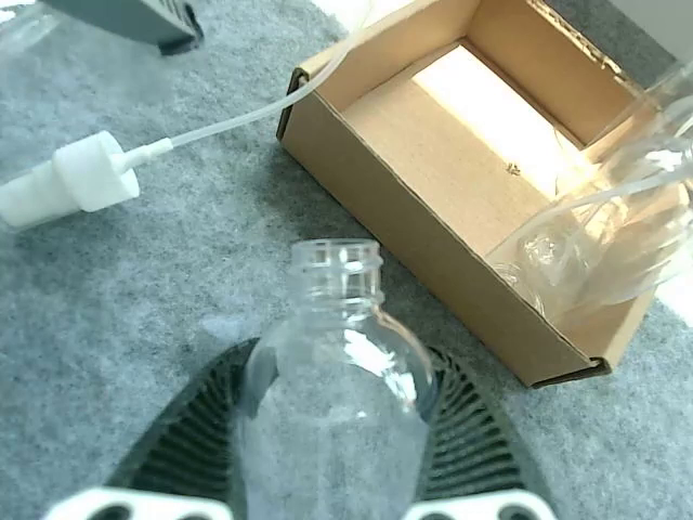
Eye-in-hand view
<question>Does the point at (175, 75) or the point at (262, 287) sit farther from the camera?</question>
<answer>That's the point at (175, 75).</answer>
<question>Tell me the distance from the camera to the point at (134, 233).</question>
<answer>I'd estimate 174 mm.</answer>
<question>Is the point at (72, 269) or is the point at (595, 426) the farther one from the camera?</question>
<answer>I'd go with the point at (595, 426).</answer>
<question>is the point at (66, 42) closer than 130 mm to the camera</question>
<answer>Nope</answer>
